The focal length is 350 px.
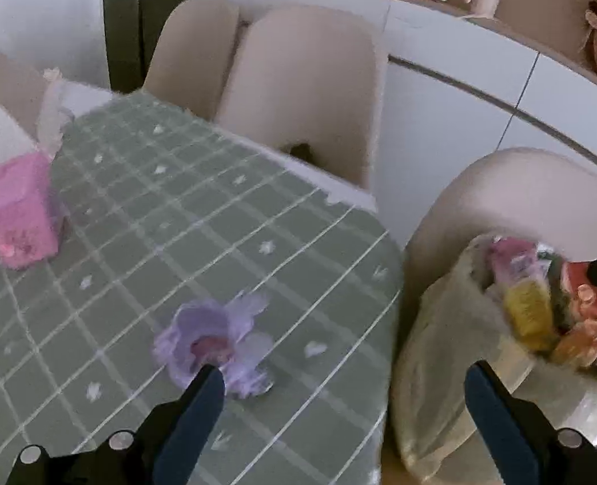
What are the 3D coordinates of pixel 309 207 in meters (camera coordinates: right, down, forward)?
(0.011, -0.037, 0.373)

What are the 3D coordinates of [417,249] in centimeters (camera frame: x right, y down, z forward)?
(13.0, 0.7, 37.2)

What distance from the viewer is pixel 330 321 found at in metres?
0.277

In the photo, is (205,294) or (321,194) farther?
(321,194)

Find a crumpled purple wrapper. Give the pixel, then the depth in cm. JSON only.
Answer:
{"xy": [218, 346], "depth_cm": 21.9}

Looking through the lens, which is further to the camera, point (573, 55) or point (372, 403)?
point (573, 55)

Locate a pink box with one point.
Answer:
(18, 214)

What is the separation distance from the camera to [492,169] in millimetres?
328

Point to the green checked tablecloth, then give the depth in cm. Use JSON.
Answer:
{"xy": [118, 234], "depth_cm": 32.6}

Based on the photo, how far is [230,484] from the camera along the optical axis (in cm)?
18.4

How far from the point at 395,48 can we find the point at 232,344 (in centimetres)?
95.1

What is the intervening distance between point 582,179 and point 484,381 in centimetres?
36.6

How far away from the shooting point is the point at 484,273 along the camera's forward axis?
11.82 inches

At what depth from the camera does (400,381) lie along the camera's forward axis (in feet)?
0.902

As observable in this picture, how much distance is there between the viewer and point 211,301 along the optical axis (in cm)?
28.3

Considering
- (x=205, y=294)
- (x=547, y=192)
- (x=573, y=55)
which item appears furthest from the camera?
(x=573, y=55)

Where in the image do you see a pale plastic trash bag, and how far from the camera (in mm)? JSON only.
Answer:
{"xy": [455, 366], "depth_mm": 238}

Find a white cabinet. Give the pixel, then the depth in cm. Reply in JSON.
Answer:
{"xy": [461, 103], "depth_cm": 84.8}

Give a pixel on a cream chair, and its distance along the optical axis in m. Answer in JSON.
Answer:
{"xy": [546, 200], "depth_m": 0.322}

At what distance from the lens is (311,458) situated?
0.201m

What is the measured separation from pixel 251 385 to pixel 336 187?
0.854 ft

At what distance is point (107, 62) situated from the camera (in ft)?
5.660

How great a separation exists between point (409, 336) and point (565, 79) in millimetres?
819
